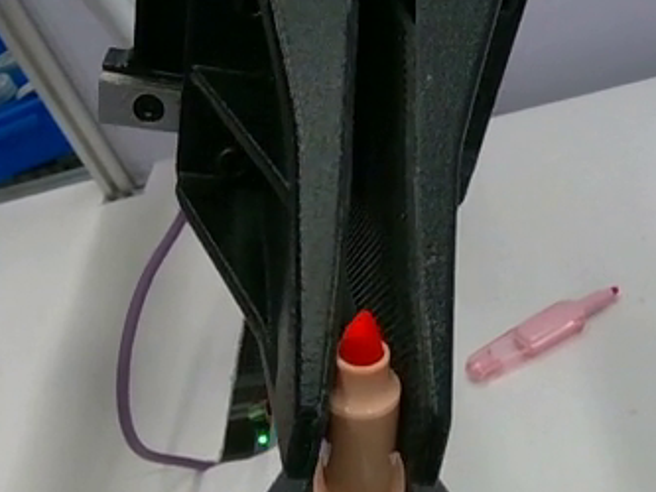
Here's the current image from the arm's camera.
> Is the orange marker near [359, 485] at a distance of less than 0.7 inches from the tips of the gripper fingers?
nope
